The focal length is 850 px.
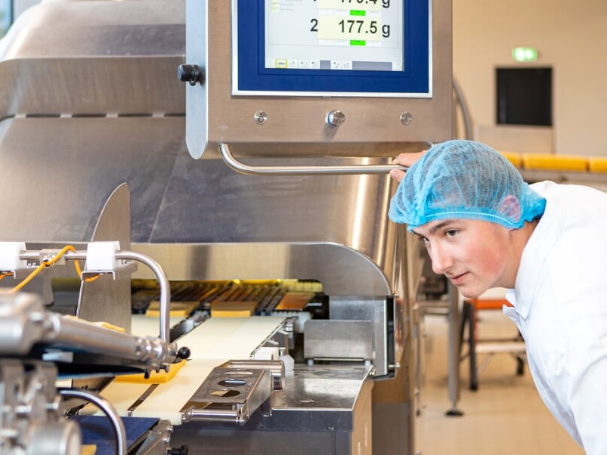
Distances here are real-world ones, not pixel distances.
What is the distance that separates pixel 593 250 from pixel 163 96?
1337mm

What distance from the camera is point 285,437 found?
1.50m

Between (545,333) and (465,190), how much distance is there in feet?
0.86

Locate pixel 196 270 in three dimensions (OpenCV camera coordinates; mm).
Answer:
(-251, 100, 1988)

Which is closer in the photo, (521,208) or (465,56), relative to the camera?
(521,208)

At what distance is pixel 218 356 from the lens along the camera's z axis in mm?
1690

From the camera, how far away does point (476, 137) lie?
529 cm

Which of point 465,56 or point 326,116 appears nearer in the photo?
point 326,116

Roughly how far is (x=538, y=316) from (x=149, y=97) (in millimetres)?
1339

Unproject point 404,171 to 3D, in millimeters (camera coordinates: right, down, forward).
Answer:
(199, -111, 1673)

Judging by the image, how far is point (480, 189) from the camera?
1.40m

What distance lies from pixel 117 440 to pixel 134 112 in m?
1.50

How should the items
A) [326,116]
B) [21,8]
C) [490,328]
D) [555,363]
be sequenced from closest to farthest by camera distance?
[555,363] < [326,116] < [21,8] < [490,328]

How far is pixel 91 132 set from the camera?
230cm

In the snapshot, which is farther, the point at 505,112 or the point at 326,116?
the point at 505,112

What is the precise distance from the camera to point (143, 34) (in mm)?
2381

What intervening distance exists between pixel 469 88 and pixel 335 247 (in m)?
9.67

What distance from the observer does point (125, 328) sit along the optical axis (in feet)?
5.45

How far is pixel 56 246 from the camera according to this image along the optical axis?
2.00 metres

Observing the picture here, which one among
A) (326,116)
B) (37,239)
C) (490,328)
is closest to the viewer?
(326,116)

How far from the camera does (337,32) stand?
5.49 ft

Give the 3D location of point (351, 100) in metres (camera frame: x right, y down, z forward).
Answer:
(0.09, -0.25, 1.68)

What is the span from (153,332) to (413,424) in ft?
3.19
